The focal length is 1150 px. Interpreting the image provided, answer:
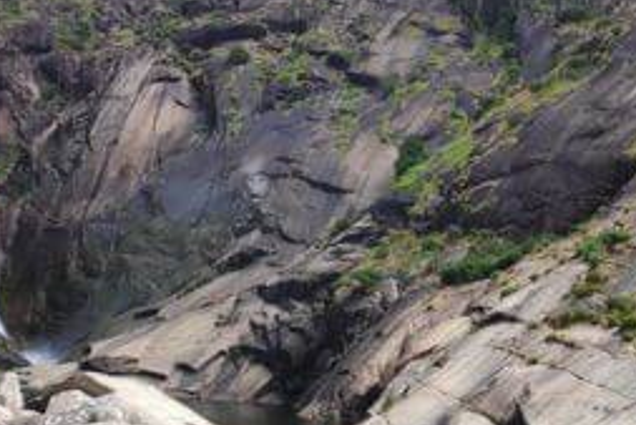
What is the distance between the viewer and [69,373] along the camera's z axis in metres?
62.6

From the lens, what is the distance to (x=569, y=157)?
80.8 m

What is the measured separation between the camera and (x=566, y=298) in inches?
2543

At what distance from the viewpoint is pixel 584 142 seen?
3188 inches

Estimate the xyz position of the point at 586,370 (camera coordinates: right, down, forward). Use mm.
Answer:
(13197, 7841, 56992)

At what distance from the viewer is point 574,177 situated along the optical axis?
78997 millimetres

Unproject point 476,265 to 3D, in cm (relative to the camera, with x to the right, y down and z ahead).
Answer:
(1015, 347, 7474)

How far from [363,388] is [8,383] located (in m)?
22.6

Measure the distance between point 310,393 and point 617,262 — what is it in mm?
23553

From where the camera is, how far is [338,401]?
72.9m

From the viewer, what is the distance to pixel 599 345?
192 feet

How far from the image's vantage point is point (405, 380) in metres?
66.8

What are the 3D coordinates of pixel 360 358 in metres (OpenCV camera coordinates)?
(2.75, 9.48, 74.20)

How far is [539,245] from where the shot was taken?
75.1 meters
